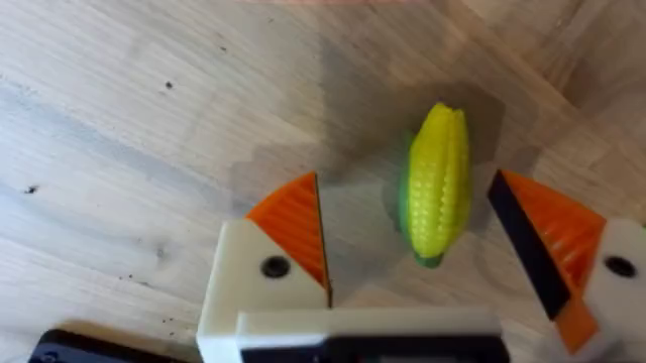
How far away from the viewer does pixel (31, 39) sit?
6.4 in.
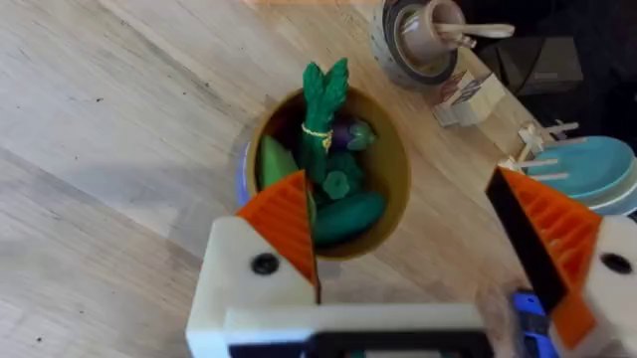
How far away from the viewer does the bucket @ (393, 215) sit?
12.2 in.
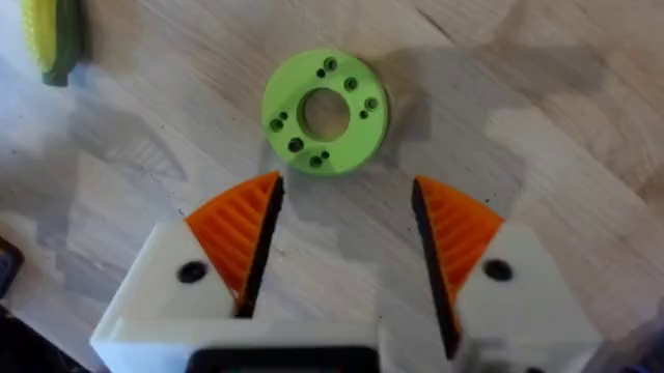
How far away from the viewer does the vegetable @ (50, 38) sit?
10.5 in.
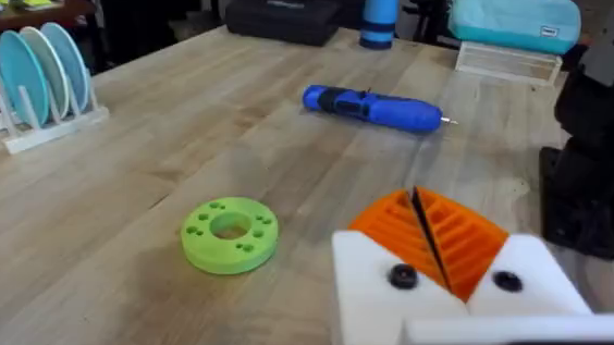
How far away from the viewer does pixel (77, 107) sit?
20.7 in.
